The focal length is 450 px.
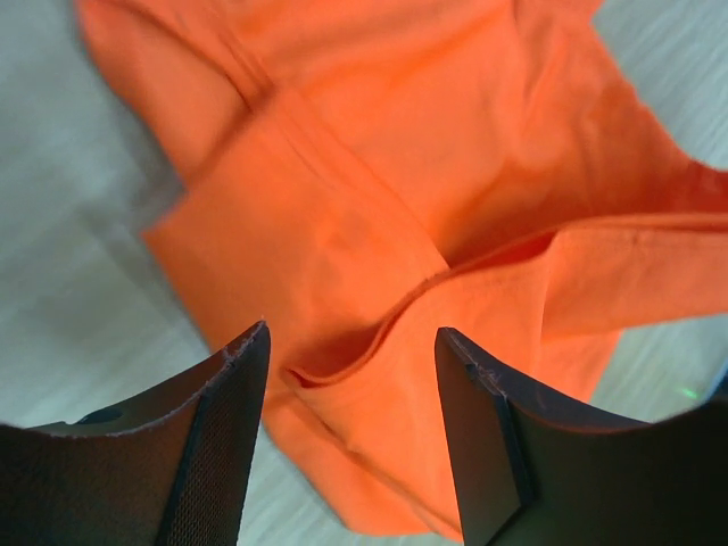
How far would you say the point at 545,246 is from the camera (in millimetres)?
246

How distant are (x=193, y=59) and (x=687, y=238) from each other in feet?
0.885

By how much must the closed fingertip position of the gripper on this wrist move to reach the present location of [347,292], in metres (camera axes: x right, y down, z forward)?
(-0.004, -0.011, 0.043)

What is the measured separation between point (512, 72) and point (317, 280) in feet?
0.582

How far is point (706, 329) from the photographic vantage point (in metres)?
0.496

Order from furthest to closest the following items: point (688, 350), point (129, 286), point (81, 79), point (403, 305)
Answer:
point (688, 350), point (403, 305), point (129, 286), point (81, 79)

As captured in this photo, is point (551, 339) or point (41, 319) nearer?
point (41, 319)

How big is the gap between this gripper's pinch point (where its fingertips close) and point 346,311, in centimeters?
4.4

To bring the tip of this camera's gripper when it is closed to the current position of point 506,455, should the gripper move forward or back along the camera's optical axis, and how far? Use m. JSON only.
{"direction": "back", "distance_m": 0.071}

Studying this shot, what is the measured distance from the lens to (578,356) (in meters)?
0.338

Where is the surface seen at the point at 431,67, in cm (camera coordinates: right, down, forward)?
(3.4, -10.6, 22.7)

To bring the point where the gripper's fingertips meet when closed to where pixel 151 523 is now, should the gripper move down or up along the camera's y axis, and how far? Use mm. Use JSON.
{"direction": "down", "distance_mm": 19}

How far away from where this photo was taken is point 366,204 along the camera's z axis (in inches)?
7.67

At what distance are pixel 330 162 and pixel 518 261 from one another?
0.391 feet

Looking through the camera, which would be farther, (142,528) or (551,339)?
(551,339)

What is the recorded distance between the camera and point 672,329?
1.464ft

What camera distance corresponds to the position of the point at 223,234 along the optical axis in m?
0.157

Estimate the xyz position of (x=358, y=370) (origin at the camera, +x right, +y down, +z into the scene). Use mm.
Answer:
(-3, 41, 195)

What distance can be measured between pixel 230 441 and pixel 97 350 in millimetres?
99

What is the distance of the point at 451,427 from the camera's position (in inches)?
4.75

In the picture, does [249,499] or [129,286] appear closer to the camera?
[129,286]

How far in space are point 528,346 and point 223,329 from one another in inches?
6.74

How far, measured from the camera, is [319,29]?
190mm

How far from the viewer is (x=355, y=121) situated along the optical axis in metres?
0.208

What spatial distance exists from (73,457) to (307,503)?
0.216m

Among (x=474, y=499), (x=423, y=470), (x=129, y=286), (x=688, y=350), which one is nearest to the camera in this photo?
(x=474, y=499)

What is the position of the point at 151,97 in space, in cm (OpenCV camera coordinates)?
(-7.4, -6.1, 15.3)
